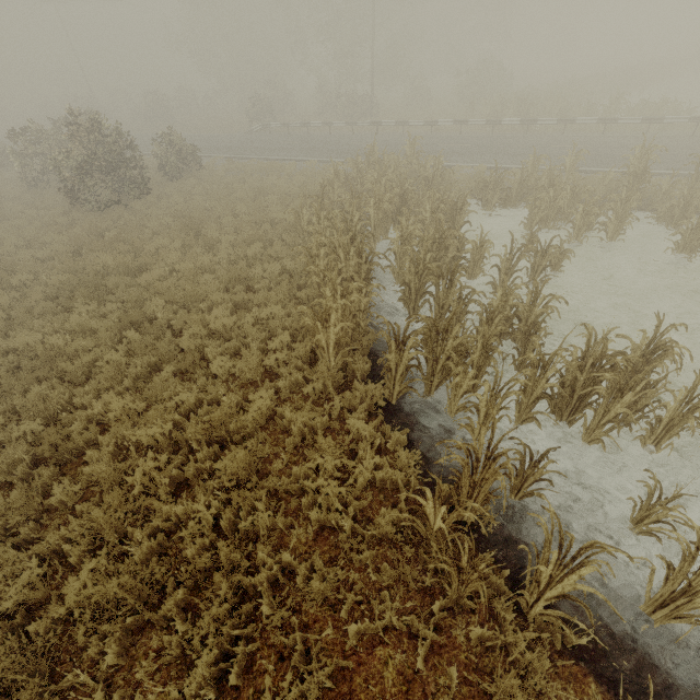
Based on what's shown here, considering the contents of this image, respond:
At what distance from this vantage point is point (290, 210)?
1069 centimetres

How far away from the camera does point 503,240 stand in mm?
12359

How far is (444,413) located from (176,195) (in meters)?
16.5

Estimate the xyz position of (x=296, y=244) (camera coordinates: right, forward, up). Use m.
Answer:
(-1.70, 11.21, 3.38)

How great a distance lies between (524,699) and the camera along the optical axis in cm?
309

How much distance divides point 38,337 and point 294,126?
2678 cm

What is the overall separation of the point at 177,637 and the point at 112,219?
16.3m

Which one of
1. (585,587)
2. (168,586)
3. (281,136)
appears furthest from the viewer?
(281,136)

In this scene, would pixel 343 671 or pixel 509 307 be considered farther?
pixel 509 307

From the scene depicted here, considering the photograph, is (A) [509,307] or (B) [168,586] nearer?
(B) [168,586]

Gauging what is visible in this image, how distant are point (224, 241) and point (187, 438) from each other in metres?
8.14

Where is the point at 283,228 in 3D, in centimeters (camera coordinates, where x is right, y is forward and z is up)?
(-233, 1231, 429)

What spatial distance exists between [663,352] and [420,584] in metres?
5.21

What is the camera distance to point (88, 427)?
6402 mm

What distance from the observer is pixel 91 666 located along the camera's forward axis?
3.86 meters

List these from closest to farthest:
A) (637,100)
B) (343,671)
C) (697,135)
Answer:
(343,671), (697,135), (637,100)

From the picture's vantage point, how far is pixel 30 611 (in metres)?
4.27

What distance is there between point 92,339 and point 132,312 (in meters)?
1.10

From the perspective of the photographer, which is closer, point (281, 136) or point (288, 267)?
point (288, 267)

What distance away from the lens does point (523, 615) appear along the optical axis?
12.8 feet
